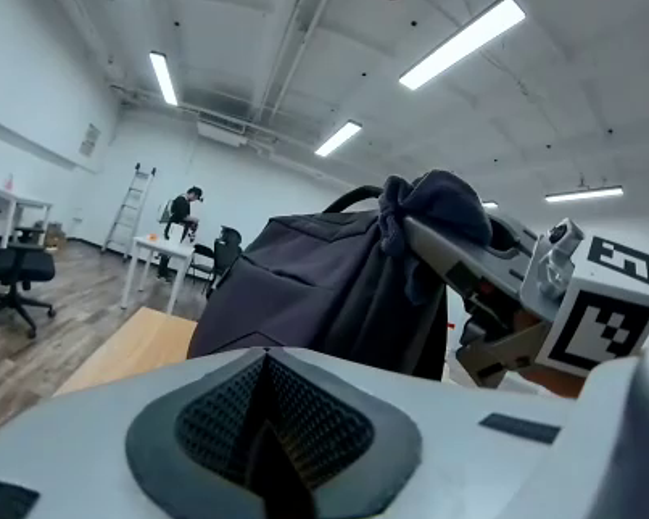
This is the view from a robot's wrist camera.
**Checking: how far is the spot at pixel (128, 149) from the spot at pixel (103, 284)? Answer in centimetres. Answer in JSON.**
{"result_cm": 301.0}

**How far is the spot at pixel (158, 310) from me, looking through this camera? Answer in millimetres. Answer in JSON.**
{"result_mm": 2335}

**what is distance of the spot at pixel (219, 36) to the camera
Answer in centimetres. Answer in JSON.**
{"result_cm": 215.3}

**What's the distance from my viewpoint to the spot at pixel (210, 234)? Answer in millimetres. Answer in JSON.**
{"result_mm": 4209}

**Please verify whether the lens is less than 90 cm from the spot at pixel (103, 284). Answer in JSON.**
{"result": false}

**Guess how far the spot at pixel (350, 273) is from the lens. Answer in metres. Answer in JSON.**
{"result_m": 0.233}

